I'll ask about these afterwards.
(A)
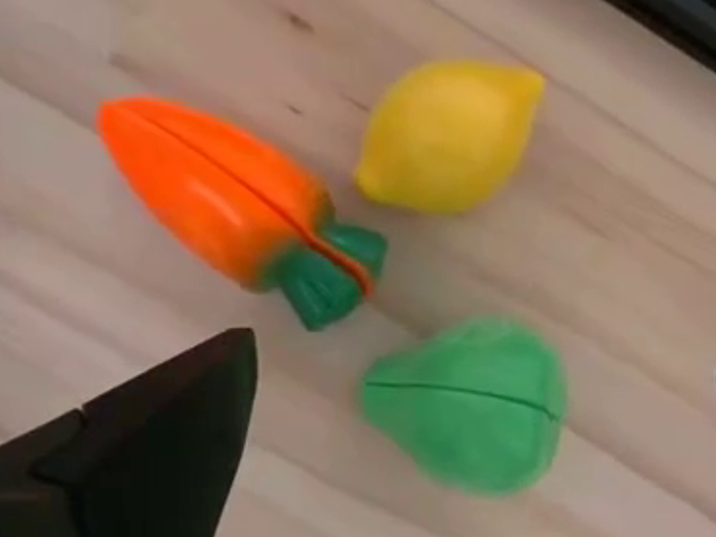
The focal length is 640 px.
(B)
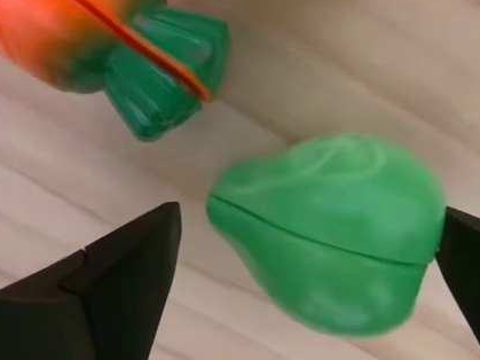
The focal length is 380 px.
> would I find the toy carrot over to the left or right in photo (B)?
Left
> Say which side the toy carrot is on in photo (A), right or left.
Left
